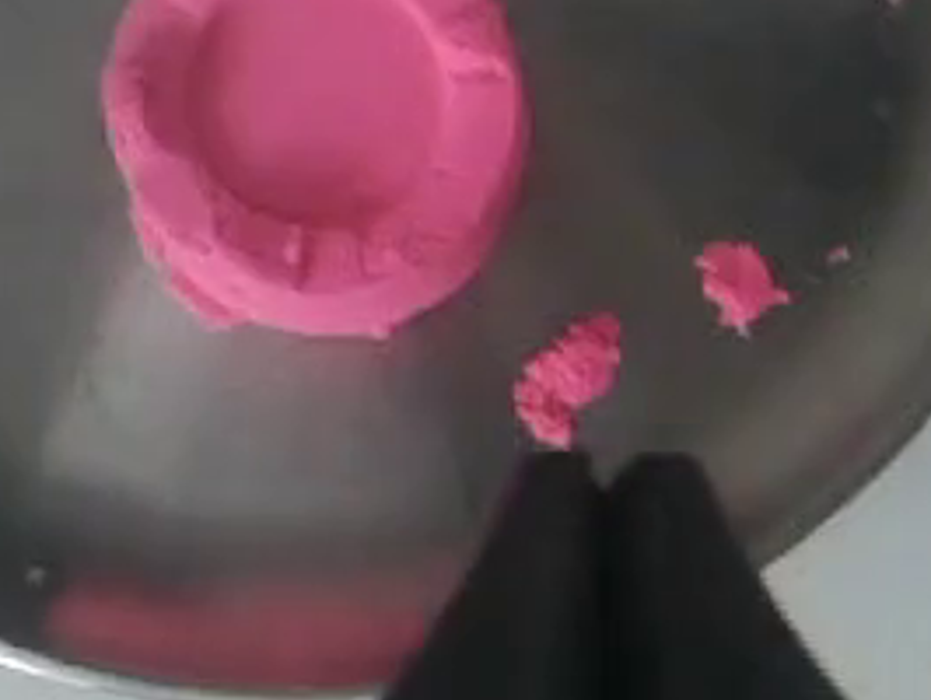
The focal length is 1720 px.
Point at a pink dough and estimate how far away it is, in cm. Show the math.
Position in the image: (316, 110)
Opposite edges: (124, 174), (515, 65)
Size in the image = √((515 - 124)² + (174 - 65)²) = 406 px
Physical size ≈ 6.0 cm
Distance from the camera = focal length × physical size / size in the image = 1720 × 6.0 / 406 = 25.4 cm
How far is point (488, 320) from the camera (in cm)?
27.8
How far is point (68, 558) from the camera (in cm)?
26.4
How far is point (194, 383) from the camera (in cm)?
27.4
